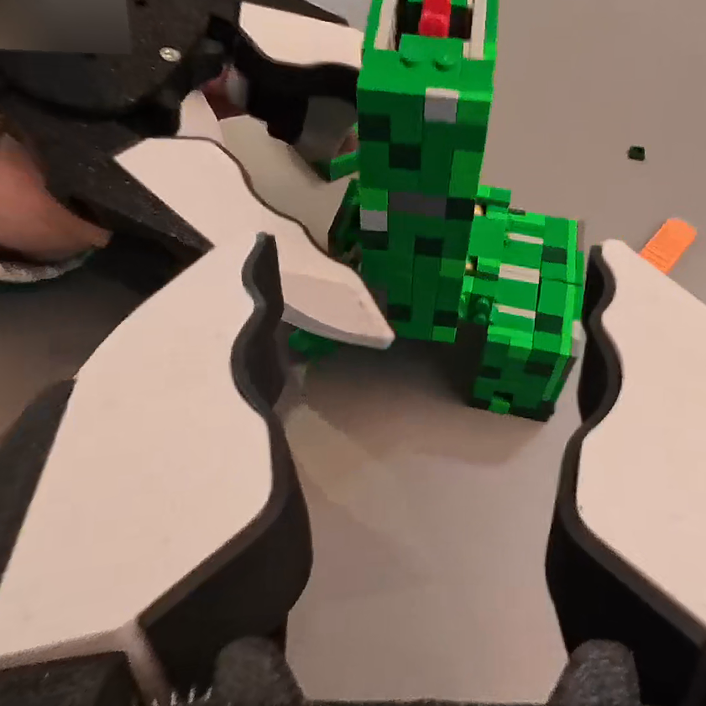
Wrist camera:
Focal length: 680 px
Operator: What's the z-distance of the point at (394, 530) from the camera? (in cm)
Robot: 24.5
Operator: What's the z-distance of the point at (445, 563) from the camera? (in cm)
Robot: 23.8
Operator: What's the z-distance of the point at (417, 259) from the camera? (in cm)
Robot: 20.0
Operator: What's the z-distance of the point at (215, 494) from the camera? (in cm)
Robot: 7.8
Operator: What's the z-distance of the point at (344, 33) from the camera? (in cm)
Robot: 24.1
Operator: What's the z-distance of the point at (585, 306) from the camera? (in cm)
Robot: 12.1
